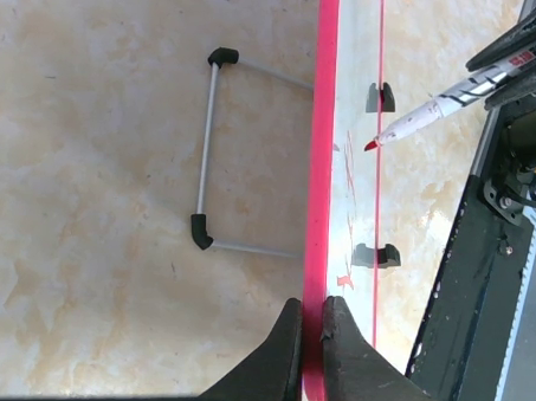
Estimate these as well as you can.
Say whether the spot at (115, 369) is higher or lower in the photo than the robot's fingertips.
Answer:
Lower.
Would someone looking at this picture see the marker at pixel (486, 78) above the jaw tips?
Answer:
Yes.
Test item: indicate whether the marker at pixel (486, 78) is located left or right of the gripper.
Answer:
Right.
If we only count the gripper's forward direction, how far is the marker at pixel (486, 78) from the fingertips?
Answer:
100 mm.
